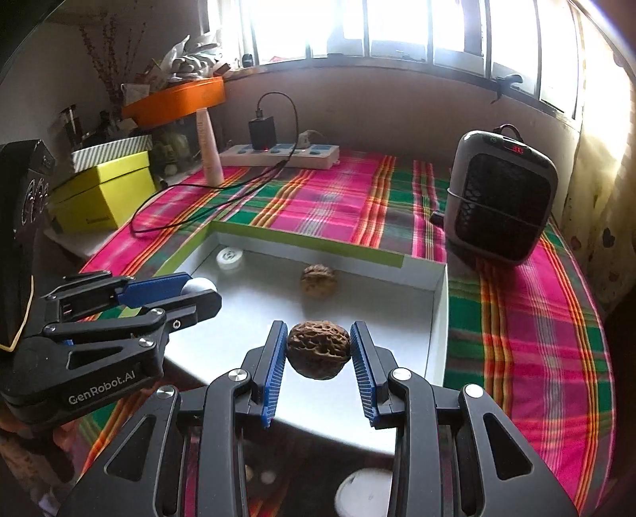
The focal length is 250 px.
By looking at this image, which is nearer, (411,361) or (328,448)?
(328,448)

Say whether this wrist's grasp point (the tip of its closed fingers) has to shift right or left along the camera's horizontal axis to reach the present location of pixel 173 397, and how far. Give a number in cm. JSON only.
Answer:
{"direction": "left", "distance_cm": 4.7}

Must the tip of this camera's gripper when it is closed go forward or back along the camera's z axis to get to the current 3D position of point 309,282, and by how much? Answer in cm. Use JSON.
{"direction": "forward", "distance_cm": 6.8}

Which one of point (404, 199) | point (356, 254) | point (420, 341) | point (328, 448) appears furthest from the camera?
point (404, 199)

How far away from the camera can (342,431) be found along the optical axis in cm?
12.9

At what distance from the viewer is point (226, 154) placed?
46.4cm

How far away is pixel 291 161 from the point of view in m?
0.419

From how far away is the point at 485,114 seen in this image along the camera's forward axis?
0.355 metres

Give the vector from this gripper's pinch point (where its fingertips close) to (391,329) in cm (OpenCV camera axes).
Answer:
(5.8, 1.2, 5.1)

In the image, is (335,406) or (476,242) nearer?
(335,406)

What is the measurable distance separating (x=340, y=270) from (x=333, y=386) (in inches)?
4.23

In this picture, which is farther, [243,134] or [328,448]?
[243,134]

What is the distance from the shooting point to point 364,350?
92 millimetres

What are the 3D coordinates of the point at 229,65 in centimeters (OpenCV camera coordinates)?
(-21.5, -50.0, 42.6)

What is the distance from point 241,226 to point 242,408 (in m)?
0.200

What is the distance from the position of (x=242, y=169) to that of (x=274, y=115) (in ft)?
0.653

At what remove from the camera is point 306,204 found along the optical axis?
0.323 metres

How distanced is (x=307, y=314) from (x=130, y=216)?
1.350 feet

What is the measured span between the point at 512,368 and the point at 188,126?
0.696 meters

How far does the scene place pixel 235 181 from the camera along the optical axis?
16.00 inches

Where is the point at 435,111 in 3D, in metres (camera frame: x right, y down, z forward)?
(0.254, -0.332, 0.400)

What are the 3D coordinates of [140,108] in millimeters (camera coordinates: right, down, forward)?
(-416, -375, 373)

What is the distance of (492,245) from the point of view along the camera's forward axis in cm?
20.8

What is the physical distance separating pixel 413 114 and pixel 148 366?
1.890 feet

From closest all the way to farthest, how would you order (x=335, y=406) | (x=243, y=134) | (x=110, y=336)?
(x=110, y=336)
(x=335, y=406)
(x=243, y=134)

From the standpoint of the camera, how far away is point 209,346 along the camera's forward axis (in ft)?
0.584

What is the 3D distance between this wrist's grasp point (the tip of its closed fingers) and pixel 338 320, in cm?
6.4
